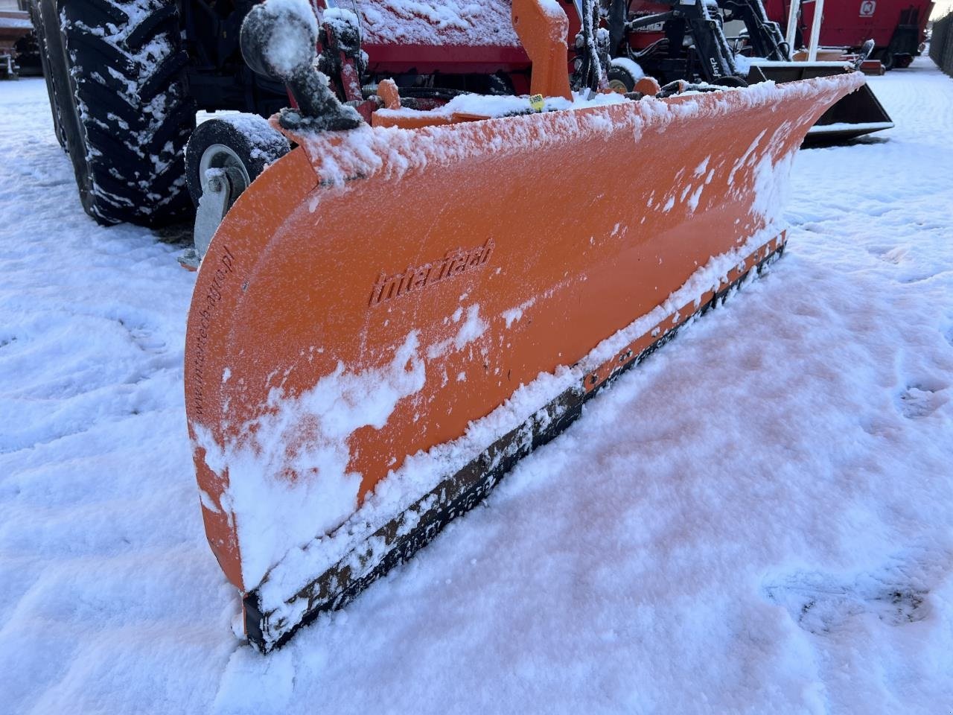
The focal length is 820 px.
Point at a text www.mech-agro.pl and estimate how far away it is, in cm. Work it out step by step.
Pixel: (207, 322)
Endpoints: (196, 415), (226, 246)
Span in the image = √((226 − 196)² + (415 − 246)²) = 172 px
True span ≈ 33.6 cm
Depth = focal length × true span ÷ span in the image = 820 × 33.6 ÷ 172 = 160.2 cm
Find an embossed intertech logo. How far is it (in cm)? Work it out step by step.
Pixel: (429, 272)
Endpoints: (371, 296), (494, 247)
Span in the image = √((494 − 371)² + (296 − 247)²) = 132 px
True span ≈ 32.3 cm
Depth = focal length × true span ÷ span in the image = 820 × 32.3 ÷ 132 = 200.7 cm
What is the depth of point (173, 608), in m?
1.97
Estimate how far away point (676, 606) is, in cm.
198.1
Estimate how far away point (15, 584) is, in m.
2.00
